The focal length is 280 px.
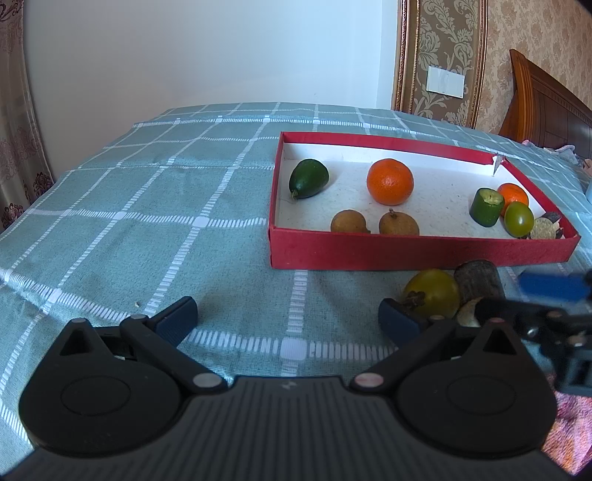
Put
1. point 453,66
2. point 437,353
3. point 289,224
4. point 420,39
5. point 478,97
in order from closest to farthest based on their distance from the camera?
point 437,353, point 289,224, point 420,39, point 453,66, point 478,97

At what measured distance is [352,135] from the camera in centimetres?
29.9

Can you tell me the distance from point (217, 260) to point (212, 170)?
5.81 inches

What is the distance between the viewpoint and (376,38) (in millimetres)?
680

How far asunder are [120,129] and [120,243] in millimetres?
743

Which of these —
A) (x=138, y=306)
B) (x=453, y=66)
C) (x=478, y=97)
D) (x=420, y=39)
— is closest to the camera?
(x=138, y=306)

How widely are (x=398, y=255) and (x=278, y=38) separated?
76.6 cm

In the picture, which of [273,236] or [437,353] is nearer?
[437,353]

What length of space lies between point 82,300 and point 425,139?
515 mm

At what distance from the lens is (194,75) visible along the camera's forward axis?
2.228ft

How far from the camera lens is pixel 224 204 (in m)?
0.241

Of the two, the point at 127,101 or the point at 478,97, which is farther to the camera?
the point at 478,97

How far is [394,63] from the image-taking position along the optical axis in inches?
26.51

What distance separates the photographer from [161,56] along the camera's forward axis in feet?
2.032

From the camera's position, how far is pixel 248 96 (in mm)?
748

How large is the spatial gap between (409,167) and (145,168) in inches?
12.82

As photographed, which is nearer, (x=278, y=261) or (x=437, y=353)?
(x=437, y=353)

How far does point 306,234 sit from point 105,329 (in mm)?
113

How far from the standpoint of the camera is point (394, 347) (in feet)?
0.432

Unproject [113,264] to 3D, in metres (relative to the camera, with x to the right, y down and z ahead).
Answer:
(-0.132, 0.023, 0.176)

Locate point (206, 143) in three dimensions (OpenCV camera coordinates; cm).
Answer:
(-11.8, -13.0, 36.8)

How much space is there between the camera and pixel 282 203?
236 mm

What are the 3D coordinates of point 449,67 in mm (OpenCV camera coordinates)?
(539, -555, 679)
